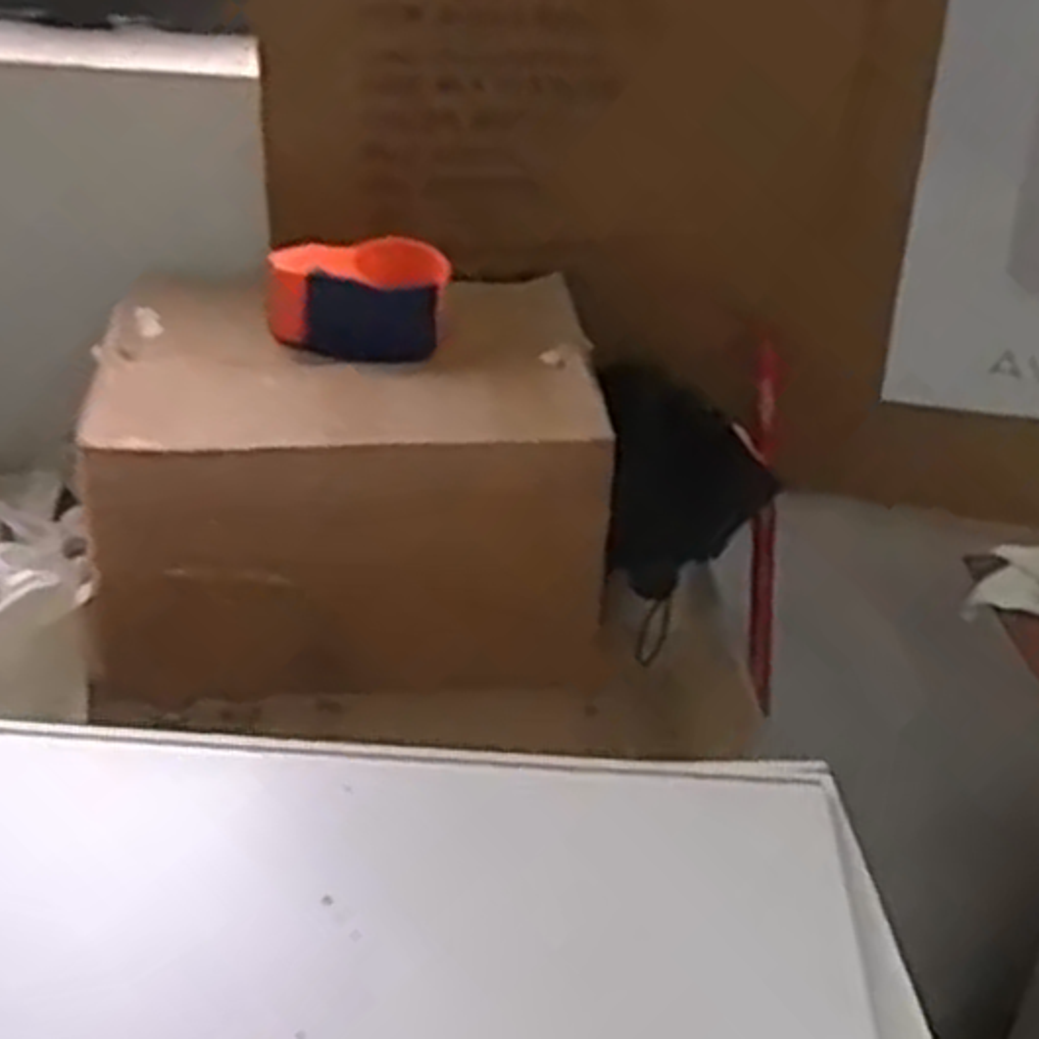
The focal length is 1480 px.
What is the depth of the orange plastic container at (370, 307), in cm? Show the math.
Edges: (269, 280), (450, 280)
Real span ~ 14.1 cm
Span in the image = 450 - 269 = 181 px
Distance = focal length * real span / span in the image = 1480 * 14.1 / 181 = 115.3 cm
